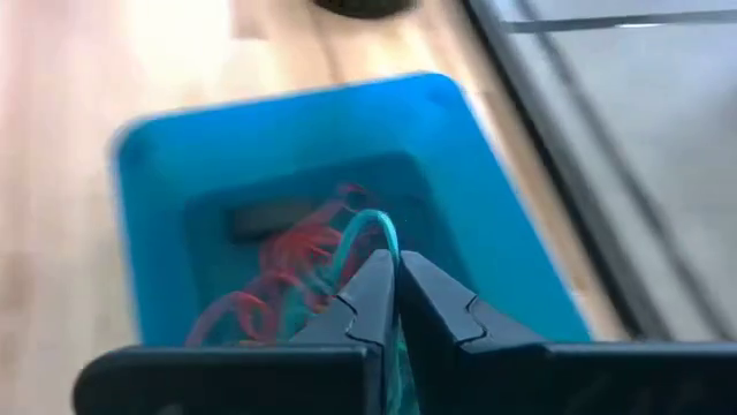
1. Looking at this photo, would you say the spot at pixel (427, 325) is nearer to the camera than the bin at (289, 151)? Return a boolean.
true
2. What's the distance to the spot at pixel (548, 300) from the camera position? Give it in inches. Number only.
7.5
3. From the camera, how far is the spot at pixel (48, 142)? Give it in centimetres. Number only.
23.2
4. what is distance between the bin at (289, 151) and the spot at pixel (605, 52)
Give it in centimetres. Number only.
188.4
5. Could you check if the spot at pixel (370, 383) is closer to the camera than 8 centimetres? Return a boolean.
true
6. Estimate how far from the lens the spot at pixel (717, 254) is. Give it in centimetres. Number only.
128.0
